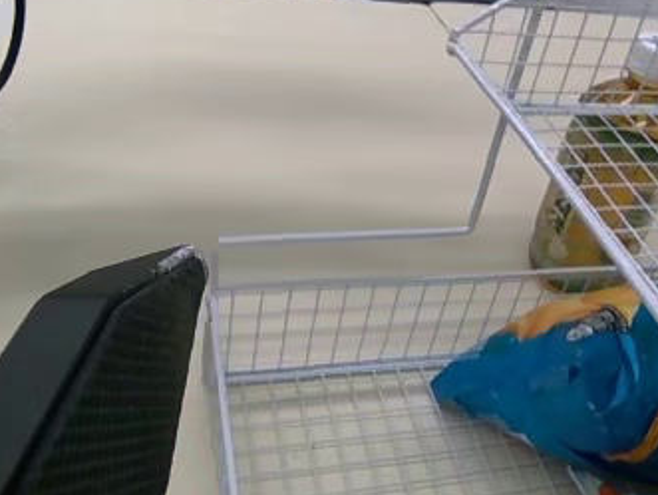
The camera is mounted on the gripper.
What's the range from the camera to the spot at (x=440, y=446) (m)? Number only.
0.341
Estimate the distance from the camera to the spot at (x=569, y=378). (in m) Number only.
0.241
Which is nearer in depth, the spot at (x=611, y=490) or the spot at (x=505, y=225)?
spot at (x=611, y=490)
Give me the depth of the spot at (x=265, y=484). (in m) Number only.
0.320
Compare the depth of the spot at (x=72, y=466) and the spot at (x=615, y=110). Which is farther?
spot at (x=615, y=110)
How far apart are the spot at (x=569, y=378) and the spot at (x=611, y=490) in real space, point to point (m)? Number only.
0.081
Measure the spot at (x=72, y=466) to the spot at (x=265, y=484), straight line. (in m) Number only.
0.264
